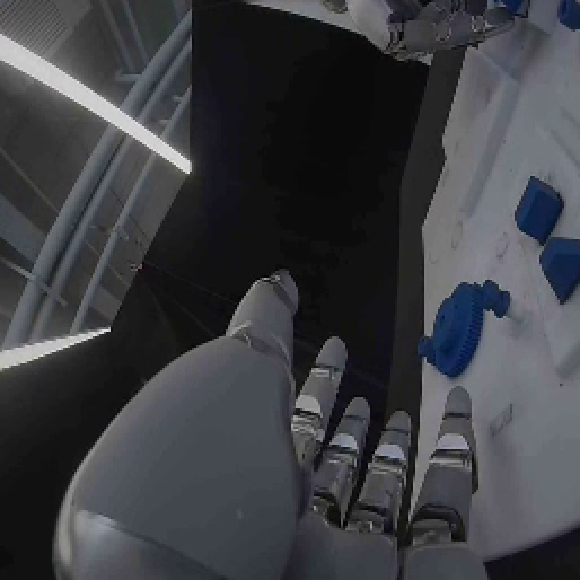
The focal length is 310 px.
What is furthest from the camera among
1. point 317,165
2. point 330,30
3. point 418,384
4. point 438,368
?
point 317,165

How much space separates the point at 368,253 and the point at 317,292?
0.310 meters

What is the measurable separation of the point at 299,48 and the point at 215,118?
0.604 metres

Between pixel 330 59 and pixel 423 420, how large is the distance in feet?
4.339

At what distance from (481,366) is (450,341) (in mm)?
30

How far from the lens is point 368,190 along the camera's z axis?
1.496 m

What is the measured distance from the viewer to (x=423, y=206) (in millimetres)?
449

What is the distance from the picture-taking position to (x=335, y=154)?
58.60 inches

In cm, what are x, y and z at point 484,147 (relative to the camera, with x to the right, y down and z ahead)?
(15.7, -9.1, 21.5)

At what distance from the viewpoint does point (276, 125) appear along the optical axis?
4.946 feet

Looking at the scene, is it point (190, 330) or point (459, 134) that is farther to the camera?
point (190, 330)

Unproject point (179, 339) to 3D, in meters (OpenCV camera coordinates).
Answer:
(-0.449, 0.161, 1.180)

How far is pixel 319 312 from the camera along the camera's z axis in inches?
52.73

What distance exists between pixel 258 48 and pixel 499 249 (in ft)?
4.715

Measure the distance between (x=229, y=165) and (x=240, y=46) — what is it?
0.600 m

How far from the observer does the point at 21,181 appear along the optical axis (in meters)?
1.721

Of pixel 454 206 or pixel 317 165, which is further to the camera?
pixel 317 165

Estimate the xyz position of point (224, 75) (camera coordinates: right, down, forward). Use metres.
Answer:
(-0.305, -0.894, 1.422)

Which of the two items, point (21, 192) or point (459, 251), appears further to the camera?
point (21, 192)

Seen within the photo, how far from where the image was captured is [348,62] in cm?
119.4

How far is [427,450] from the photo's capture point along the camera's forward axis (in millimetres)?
211

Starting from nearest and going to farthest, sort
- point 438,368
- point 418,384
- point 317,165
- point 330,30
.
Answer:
point 438,368, point 418,384, point 330,30, point 317,165

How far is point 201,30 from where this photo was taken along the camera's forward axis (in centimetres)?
129.7
